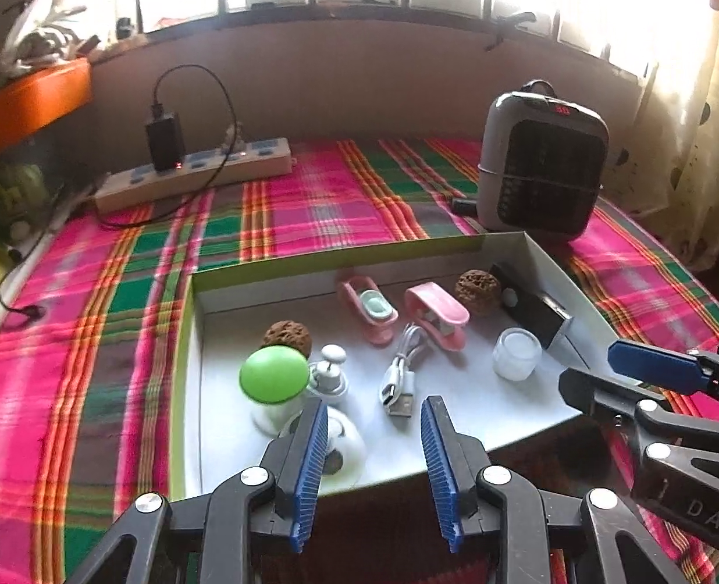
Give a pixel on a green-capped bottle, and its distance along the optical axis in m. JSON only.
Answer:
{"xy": [273, 380], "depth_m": 0.154}

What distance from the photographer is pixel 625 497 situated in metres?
0.13

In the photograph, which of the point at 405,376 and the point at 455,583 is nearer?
the point at 455,583

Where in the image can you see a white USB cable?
(402,380)

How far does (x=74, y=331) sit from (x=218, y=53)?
0.43 metres

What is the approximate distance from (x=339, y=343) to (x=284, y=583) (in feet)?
0.45

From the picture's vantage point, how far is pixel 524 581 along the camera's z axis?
0.04 meters

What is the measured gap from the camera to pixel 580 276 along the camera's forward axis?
0.27 metres

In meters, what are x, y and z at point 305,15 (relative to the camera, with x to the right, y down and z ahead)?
(-0.083, -0.407, 0.406)

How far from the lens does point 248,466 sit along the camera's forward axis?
5.96 inches

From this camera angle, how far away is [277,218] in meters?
0.32

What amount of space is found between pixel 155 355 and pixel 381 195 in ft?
0.87

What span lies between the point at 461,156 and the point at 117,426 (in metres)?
0.51

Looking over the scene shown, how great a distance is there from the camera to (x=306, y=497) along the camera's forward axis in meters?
0.07

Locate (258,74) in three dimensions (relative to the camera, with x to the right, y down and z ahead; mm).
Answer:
(-152, -326, 450)

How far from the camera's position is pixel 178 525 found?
61 mm

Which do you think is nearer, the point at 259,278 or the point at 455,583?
the point at 455,583

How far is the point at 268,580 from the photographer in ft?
0.37

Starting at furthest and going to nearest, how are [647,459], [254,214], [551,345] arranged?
[254,214] → [551,345] → [647,459]
